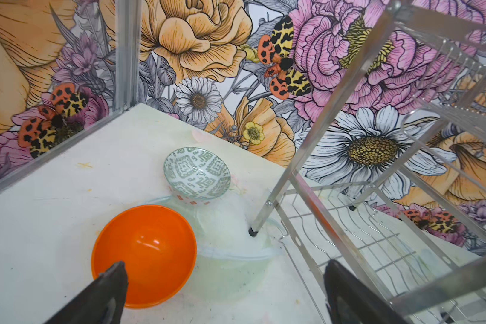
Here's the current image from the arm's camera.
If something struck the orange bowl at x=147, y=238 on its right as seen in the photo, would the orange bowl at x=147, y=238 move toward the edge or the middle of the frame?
the edge

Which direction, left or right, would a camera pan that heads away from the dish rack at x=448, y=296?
left

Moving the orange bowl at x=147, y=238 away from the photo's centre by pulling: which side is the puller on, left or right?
left

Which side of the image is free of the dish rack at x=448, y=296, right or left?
left

